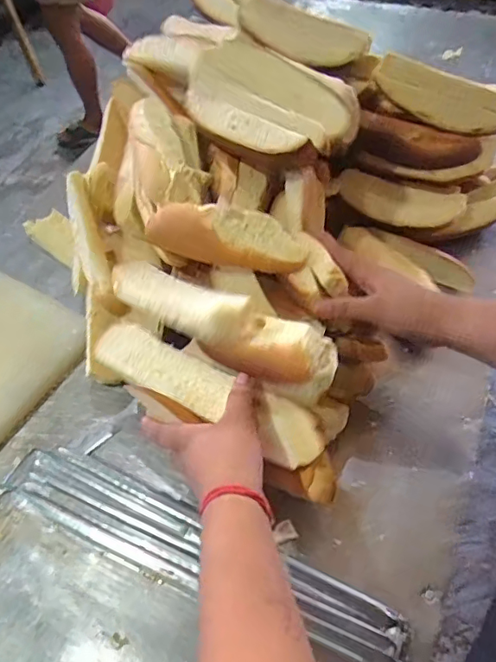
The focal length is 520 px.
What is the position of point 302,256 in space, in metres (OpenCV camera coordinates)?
(0.046, -0.064, 0.449)

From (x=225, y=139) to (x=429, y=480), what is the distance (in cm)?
36.2

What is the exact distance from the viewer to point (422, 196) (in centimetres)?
60.6

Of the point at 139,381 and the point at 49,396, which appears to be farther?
the point at 49,396

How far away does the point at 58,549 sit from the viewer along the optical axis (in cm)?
39.4

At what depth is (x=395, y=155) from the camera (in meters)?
0.598

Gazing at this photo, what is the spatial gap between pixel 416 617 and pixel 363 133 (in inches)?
18.95

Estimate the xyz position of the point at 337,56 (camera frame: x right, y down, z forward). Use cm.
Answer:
(9.9, -30.3, 58.7)

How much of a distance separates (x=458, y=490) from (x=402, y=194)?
1.093 ft

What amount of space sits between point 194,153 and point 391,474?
356 mm

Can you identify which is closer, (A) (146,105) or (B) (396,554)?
(B) (396,554)

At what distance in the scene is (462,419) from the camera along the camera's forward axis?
1.642 ft

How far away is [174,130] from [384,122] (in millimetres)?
233

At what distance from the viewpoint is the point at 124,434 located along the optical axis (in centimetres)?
50.5

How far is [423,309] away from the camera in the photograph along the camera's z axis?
1.406ft

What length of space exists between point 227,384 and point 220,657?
0.202m

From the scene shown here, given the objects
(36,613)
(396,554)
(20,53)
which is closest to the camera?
(36,613)

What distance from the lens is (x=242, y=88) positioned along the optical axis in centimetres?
49.1

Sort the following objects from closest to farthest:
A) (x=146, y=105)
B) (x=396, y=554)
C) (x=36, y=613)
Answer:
(x=36, y=613) → (x=396, y=554) → (x=146, y=105)

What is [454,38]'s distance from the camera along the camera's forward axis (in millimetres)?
947

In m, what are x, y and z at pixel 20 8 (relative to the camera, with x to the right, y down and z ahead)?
(-1.006, -1.425, 2.333)

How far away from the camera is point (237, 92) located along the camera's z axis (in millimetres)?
489

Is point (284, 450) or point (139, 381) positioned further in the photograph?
point (139, 381)
